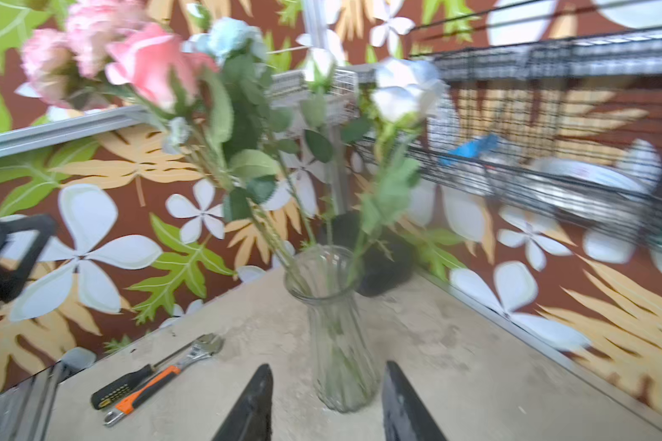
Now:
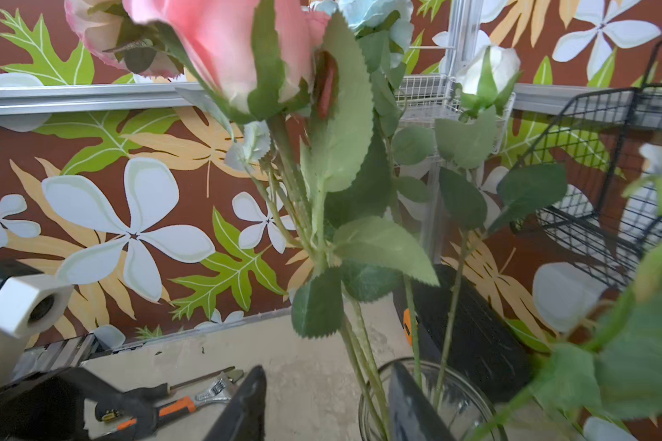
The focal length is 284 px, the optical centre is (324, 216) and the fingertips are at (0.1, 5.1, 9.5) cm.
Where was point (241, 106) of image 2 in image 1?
[170, 111]
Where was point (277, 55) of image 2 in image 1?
[181, 86]
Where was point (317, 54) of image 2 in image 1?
[199, 81]
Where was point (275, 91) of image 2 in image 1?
[184, 101]
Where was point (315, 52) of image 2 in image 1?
[198, 81]
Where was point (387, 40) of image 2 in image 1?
[250, 56]
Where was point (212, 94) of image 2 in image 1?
[154, 109]
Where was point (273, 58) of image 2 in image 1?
[179, 88]
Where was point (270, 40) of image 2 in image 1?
[177, 81]
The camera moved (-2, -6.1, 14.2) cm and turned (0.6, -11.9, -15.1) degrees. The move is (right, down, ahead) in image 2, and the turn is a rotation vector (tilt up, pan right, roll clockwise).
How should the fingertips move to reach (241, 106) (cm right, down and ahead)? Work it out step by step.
Same point in image 1: (170, 111)
Lens distortion: small, but non-square pixels can throw off triangulation
Estimated depth ≈ 9.6 cm
Right of the camera ≈ -2.8 cm
Down from the camera ≈ -3.5 cm
Offset = (right, down, depth) - fingertips = (-2.8, -3.5, 9.6) - (0.1, 5.1, 9.5) = (-2.9, -8.6, 0.1) cm
Between the fingers? no
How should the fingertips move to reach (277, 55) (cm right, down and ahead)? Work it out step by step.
Same point in image 1: (181, 86)
Lens distortion: small, but non-square pixels can throw off triangulation
Estimated depth ≈ 8.8 cm
Right of the camera ≈ -1.5 cm
Down from the camera ≈ -4.7 cm
Offset = (right, down, depth) - fingertips = (-1.5, -4.7, 8.8) - (0.1, 5.1, 9.5) = (-1.6, -9.8, -0.7) cm
Between the fingers? no
